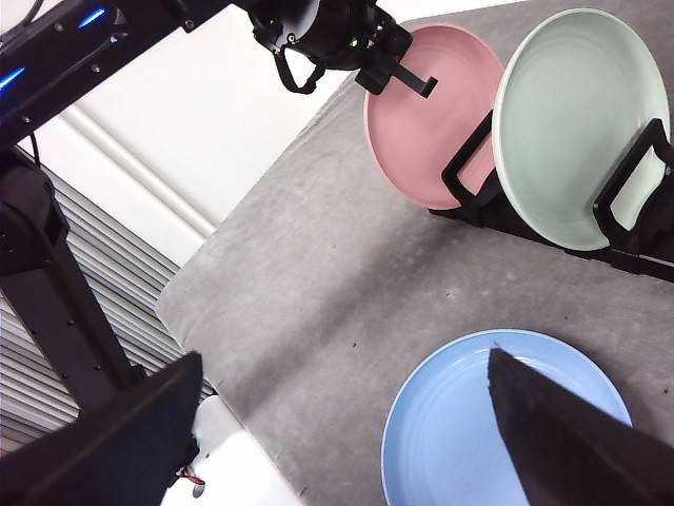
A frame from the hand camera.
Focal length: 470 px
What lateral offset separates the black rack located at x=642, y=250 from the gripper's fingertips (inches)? Right by 9.9 in
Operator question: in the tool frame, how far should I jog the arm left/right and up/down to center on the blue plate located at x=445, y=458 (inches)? Right by 3.3 in; down by 9.4 in
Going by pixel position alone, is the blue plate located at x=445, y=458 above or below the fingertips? Below
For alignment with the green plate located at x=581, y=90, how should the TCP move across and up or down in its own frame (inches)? Right by 8.2 in; up by 2.1 in
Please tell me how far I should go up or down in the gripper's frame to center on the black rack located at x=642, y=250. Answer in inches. Down by 2.9 in
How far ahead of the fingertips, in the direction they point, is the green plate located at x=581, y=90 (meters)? 0.340 m
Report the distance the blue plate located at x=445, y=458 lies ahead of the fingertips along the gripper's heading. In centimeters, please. 21.1 cm
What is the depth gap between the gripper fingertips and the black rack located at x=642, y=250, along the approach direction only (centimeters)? 27.4 cm
